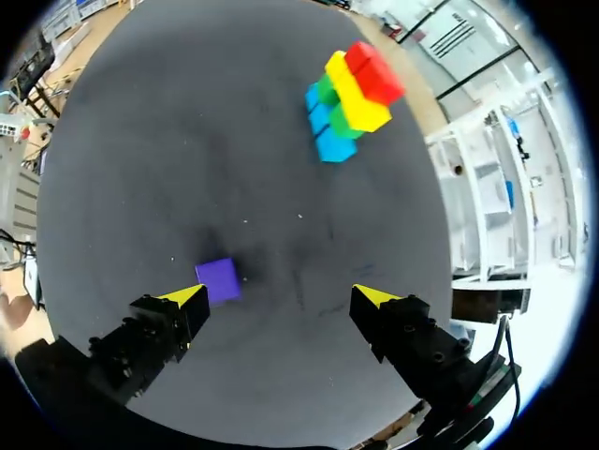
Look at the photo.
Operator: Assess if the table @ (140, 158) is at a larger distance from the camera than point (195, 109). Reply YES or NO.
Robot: NO
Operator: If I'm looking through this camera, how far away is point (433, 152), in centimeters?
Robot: ~115.1 centimeters
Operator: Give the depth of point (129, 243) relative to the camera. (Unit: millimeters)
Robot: ~143 millimeters
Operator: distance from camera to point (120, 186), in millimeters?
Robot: ~146 millimeters
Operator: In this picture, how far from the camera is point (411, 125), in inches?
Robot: ~12.2 inches
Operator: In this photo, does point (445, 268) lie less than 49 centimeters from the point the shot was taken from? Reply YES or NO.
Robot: YES
